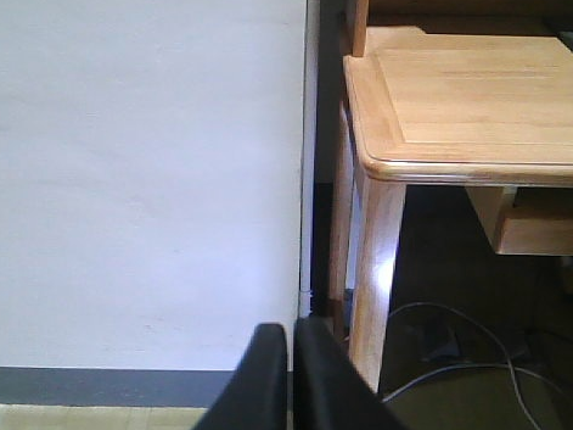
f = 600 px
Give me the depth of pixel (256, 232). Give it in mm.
about 1011 mm
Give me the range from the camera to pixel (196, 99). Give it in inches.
about 34.6 in
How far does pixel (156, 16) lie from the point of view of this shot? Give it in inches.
about 32.0 in
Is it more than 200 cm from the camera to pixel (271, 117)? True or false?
false
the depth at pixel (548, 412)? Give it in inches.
about 50.2 in
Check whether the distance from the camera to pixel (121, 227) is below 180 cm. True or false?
true
